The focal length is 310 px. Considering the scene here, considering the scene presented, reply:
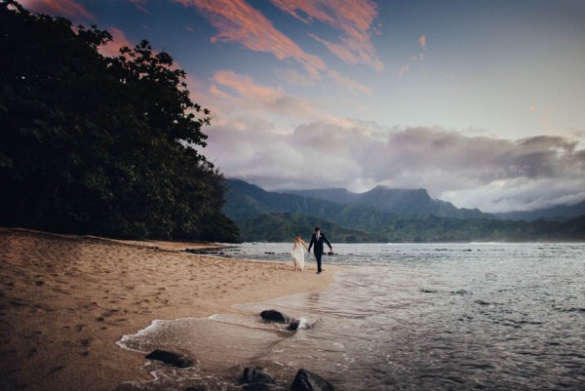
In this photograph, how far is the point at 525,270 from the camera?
27.2m

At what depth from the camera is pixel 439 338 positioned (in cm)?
726

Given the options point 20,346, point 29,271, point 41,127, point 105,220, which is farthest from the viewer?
point 105,220

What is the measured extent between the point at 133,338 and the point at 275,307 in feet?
17.7

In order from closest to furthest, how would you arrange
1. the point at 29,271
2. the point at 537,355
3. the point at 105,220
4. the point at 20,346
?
1. the point at 20,346
2. the point at 537,355
3. the point at 29,271
4. the point at 105,220

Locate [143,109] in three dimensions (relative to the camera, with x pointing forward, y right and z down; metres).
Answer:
(27.53, -13.30, -7.67)

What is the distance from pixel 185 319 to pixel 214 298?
9.43 ft

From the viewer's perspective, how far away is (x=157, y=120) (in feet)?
97.5

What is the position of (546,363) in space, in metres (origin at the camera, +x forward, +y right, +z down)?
(5.86, 4.83, 3.19)

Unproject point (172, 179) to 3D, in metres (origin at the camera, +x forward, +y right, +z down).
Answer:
(33.66, -13.17, -1.71)

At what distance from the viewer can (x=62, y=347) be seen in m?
4.70

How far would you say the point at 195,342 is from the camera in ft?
19.4

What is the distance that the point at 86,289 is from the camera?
8.48 metres

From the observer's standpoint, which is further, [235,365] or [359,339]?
[359,339]

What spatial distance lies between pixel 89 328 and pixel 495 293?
15.8 m

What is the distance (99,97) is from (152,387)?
81.9 ft

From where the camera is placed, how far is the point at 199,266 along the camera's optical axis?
18344mm

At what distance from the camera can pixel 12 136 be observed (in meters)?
20.0

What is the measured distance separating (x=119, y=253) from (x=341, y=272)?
15996 mm

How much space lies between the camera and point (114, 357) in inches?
186

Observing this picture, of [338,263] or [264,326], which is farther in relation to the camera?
[338,263]

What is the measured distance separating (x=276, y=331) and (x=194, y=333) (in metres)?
1.99

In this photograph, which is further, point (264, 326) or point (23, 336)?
point (264, 326)
